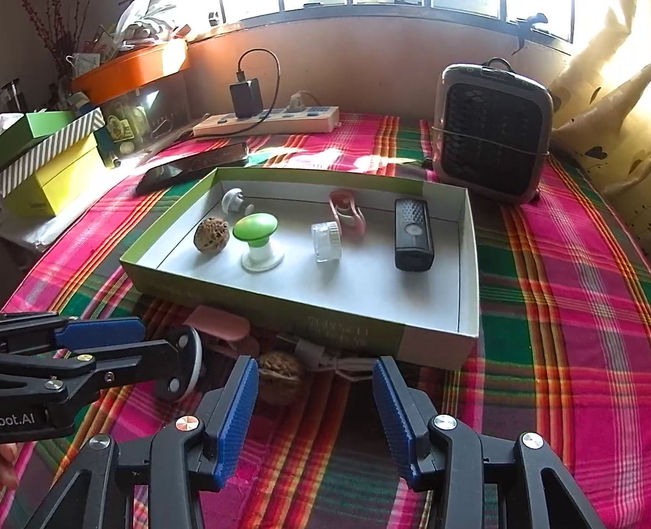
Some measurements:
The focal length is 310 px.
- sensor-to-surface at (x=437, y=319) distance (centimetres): 18.1
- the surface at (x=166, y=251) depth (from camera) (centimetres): 24.2
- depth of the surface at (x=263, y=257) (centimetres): 22.4
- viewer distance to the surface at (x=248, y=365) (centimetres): 10.6
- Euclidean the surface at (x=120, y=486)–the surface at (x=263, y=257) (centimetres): 18.5
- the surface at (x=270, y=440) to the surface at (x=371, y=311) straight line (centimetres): 9.8
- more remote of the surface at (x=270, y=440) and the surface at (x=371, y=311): surface at (x=371, y=311)
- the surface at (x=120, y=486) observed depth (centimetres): 5.0
